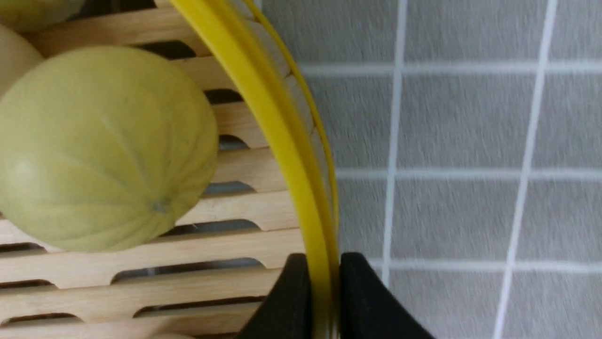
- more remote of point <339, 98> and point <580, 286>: Point <580, 286>.
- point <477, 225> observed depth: 15.3 centimeters.
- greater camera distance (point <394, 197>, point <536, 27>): Point <394, 197>.
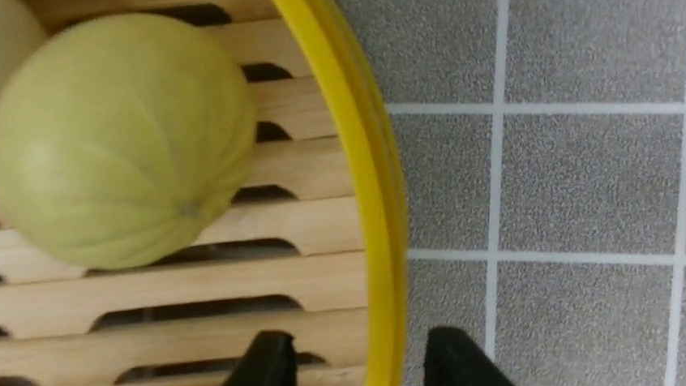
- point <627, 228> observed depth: 18.6 centimeters.
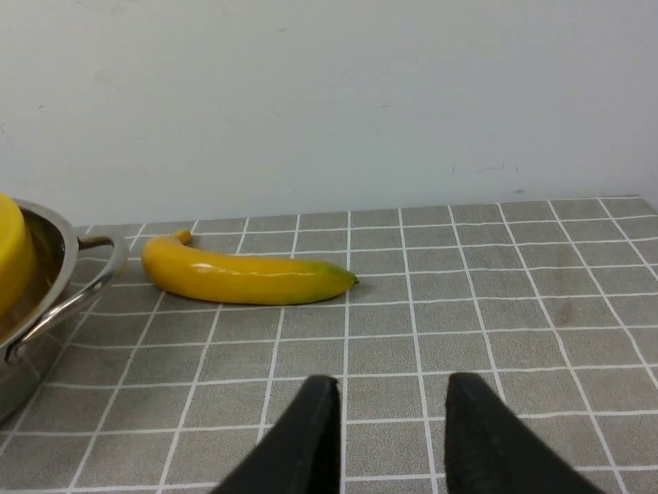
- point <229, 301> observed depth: 38.3 centimeters.
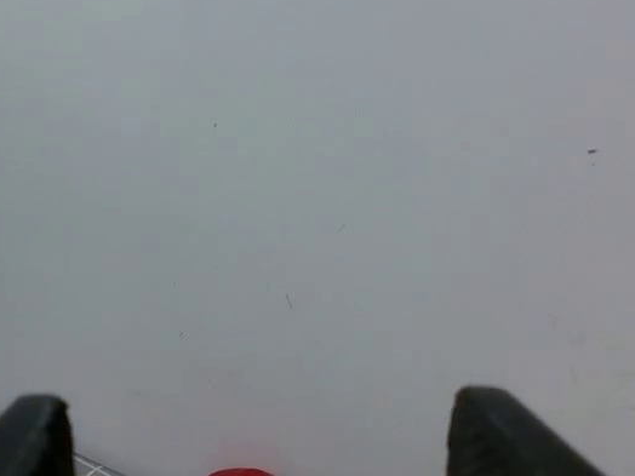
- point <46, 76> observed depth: 75.7 centimeters.
